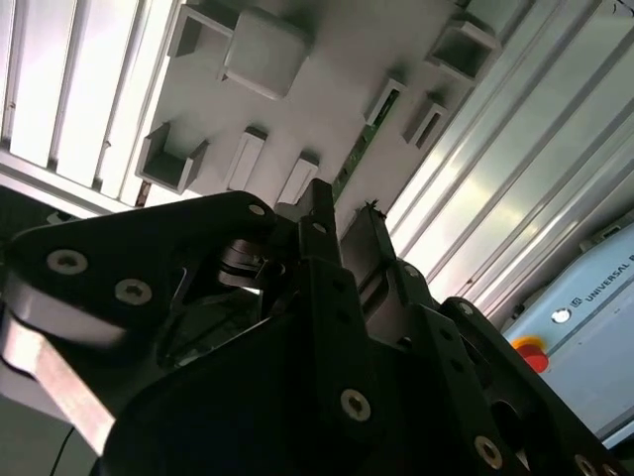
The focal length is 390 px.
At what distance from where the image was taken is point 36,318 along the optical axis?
6.4cm

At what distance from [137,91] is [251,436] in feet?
1.036

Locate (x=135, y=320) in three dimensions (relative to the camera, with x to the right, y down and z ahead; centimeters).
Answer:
(-3.0, 1.4, 6.5)

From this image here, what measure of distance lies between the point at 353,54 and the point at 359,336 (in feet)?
0.835

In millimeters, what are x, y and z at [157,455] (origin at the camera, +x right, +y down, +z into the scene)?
(-21, 29, 52)

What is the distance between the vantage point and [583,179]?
0.333 m

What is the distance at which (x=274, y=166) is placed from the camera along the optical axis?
32.6cm

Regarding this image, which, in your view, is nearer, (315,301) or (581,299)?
(315,301)

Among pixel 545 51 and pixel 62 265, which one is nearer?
pixel 62 265

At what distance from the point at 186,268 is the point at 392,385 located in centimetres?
5.3

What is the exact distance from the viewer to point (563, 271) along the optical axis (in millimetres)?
346

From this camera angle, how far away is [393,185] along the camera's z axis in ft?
1.095

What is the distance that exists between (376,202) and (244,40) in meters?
0.209

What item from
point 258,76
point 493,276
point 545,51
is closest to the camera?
point 258,76

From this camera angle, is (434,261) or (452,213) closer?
(452,213)

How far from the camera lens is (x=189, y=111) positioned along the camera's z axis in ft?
1.006

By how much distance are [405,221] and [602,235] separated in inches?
6.67

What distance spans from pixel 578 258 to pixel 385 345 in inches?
12.90

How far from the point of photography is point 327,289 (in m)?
0.087

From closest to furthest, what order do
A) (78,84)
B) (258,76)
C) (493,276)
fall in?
(258,76), (78,84), (493,276)

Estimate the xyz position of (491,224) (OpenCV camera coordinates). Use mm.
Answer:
(162, -10, 358)

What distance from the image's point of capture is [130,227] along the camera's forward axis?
3.26 inches

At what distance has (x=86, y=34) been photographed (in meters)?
0.287
